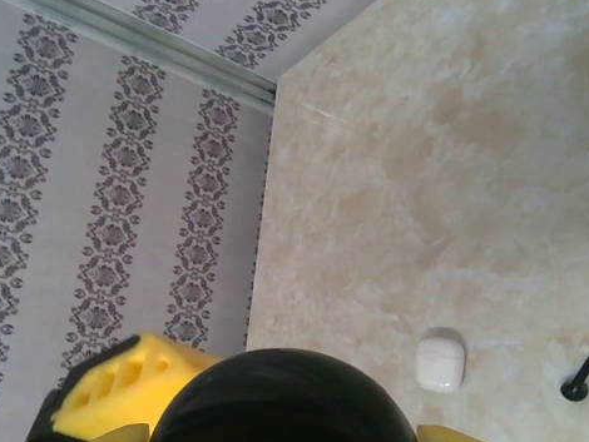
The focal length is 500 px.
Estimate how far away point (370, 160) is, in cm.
56.9
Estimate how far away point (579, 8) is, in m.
0.38
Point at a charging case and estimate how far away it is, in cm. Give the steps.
Position in the image: (441, 362)
Edges: (440, 337), (440, 392)
Apparent span = 392 - 337 = 55 px
Real span ≈ 4.5 cm
Distance = focal length × real span / apparent span = 500 × 4.5 / 55 = 40.9 cm
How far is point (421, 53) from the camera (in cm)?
52.9
